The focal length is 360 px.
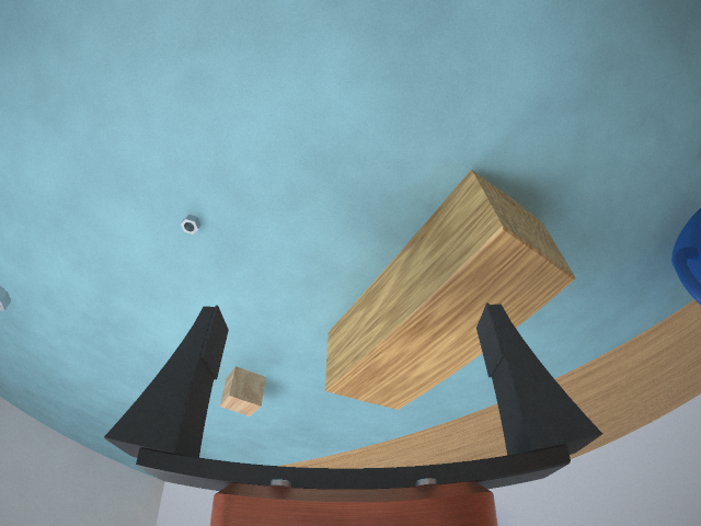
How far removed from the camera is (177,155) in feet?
0.539

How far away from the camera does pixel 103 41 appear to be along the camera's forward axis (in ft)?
0.392

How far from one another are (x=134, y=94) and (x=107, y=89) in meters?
0.017

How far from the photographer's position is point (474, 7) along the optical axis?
11.7 centimetres

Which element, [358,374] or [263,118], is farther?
[358,374]

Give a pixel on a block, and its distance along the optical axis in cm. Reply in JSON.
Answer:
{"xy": [444, 296], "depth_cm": 15.9}

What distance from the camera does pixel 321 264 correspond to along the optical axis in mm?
214

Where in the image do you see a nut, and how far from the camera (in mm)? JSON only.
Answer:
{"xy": [188, 227], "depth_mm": 193}

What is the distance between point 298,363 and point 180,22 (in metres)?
0.253

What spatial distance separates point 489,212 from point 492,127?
0.045 m

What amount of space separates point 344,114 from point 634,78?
0.153m

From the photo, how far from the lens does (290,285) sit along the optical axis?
226 mm

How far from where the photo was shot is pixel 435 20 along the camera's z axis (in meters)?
0.123

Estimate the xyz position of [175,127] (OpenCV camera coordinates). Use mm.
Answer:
(-86, -66, 154)

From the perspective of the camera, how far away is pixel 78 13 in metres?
0.107

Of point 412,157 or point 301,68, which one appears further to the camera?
point 412,157

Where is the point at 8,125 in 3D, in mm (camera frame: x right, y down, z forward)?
(-211, -85, 139)

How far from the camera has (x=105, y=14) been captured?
11.1cm

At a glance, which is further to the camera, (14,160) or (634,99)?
(14,160)
